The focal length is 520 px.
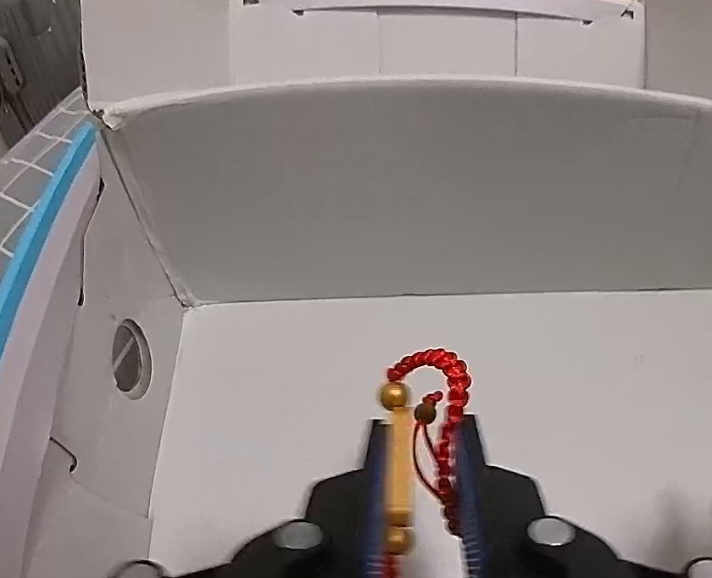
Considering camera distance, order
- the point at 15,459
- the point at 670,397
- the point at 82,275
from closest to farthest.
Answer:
1. the point at 15,459
2. the point at 82,275
3. the point at 670,397

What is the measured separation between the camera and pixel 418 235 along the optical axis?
0.227m

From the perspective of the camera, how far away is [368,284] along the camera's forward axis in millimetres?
253

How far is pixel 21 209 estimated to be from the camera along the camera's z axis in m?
0.324

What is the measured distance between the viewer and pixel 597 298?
25.2 centimetres

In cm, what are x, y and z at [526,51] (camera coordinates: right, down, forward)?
(13.1, -19.2, 36.9)

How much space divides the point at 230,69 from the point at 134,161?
0.225 meters

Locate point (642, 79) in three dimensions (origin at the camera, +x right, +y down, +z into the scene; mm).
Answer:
(235, -182, 366)

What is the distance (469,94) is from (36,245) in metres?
0.152

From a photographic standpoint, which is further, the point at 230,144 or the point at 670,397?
the point at 670,397

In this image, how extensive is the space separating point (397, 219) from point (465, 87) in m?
0.067

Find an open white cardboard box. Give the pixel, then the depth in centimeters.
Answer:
[464,113], 17.9 centimeters

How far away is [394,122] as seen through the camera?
183 mm

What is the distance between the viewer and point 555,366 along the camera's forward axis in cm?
23.0

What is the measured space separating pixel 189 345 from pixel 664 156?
9.31 inches

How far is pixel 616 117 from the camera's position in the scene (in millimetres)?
175

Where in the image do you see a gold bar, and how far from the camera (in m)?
(398, 478), 0.101 m

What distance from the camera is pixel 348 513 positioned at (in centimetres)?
8.7

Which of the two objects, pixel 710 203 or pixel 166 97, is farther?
pixel 710 203
